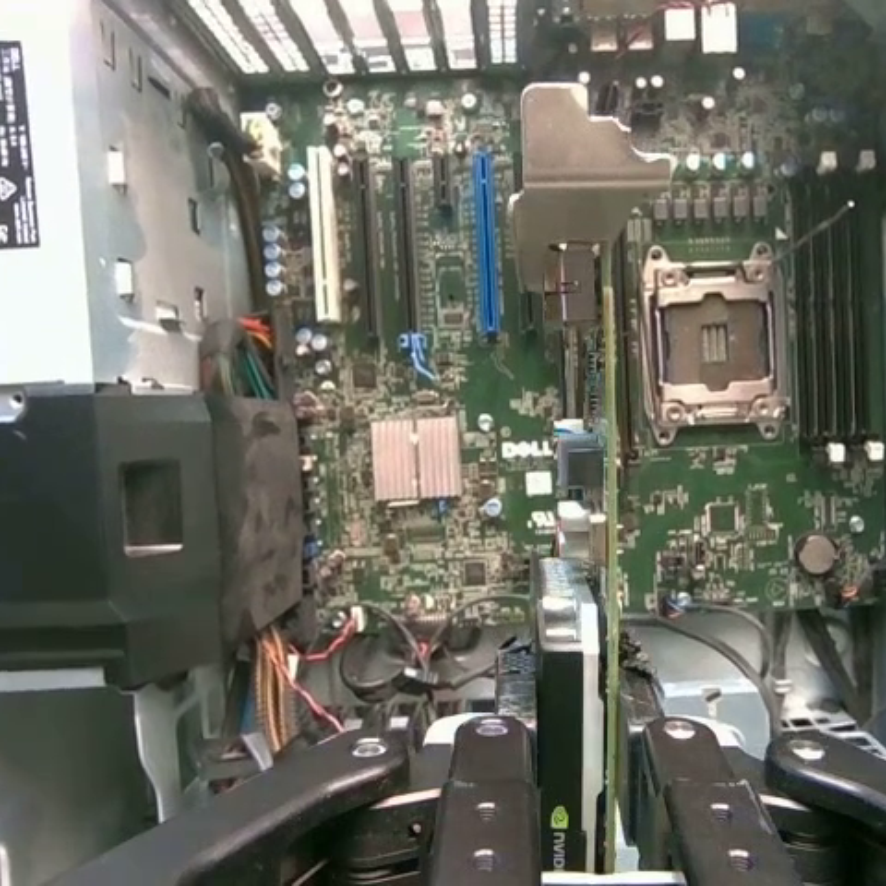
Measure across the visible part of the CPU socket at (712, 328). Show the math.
Physical span ≈ 8.3 cm
Endpoints: (709, 263), (717, 424)
Apparent span = √((717 - 709)² + (424 - 263)²) = 161 px
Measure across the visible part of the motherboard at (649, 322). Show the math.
Physical span ≈ 30.9 cm
Endpoints: (279, 348), (879, 306)
Apparent span = √((879 - 279)² + (348 - 306)²) = 601 px
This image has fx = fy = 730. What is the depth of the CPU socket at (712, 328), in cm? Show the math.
Distance = focal length · physical span / apparent span = 730 · 8.3 / 161 = 37.6 cm
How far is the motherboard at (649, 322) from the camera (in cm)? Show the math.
Distance = focal length · physical span / apparent span = 730 · 30.9 / 601 = 37.5 cm
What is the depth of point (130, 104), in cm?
26.3
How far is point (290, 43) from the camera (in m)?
0.331
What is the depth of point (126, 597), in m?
0.238
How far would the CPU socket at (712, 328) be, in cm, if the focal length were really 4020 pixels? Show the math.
Distance = focal length · physical span / apparent span = 4020 · 8.3 / 161 = 207.2 cm
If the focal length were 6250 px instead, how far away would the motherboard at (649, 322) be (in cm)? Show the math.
Distance = focal length · physical span / apparent span = 6250 · 30.9 / 601 = 321.3 cm
